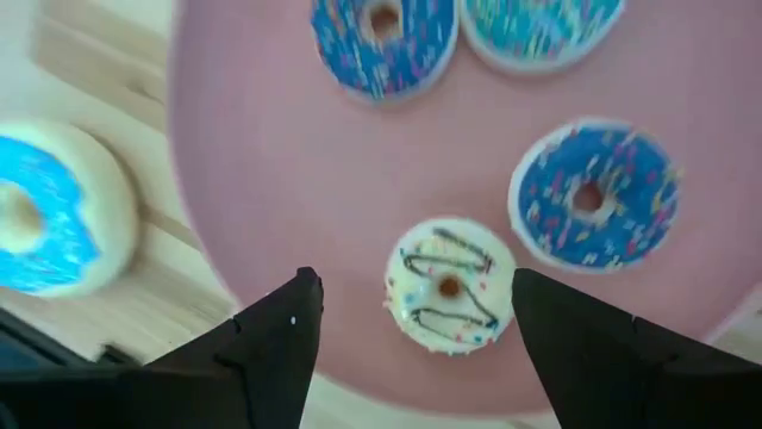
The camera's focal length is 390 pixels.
**whats the distance to the blue donut at [49, 267] from the gripper fingers**
Approximately 0.161 meters

**With depth held fixed, what translation aligns the gripper with the blue-iced donut at [385, 39]?**
0.010 meters left; 0.066 meters up

**How far must the end effector travel sideways and vertically to aim directly at the white donut at [67, 197]?**
0.137 meters left; 0.010 meters up

